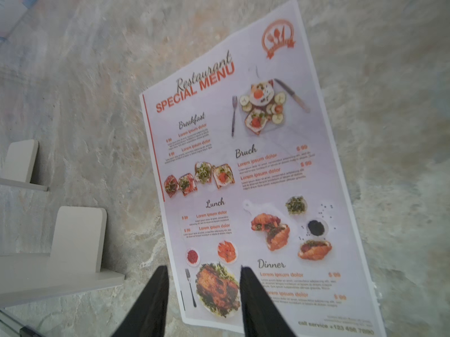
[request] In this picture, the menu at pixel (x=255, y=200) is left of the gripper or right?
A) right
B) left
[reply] A
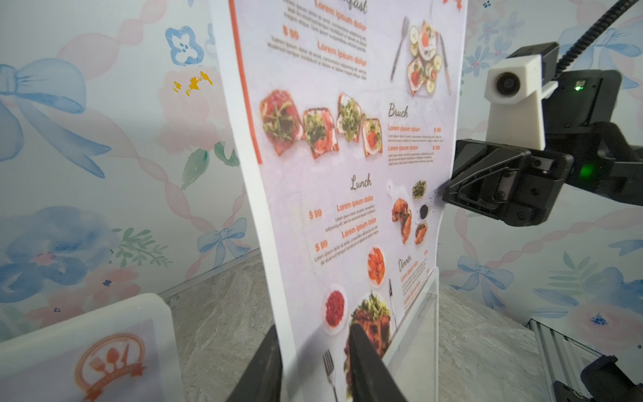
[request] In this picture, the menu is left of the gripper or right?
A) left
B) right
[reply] B
